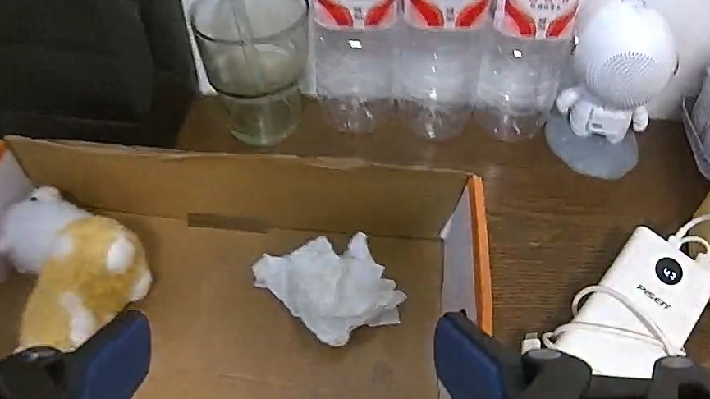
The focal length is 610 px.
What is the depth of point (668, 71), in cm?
37.0
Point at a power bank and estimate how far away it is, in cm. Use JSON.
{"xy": [647, 283], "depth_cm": 32.7}
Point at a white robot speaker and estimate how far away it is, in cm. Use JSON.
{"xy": [614, 80], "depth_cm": 38.3}
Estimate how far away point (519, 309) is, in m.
0.369
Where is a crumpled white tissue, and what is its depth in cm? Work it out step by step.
Position in the image: (331, 283)
Opposite edges: (310, 241), (350, 339)
Size in pixels = sqrt((350 - 310)^2 + (339 - 241)^2) = 106 px
Physical size ≈ 6.5 cm
Depth = focal length * physical size / size in pixels = 610 * 6.5 / 106 = 37.4 cm
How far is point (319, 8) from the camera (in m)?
0.403
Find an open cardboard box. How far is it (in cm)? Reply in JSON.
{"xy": [242, 165], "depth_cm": 38.5}
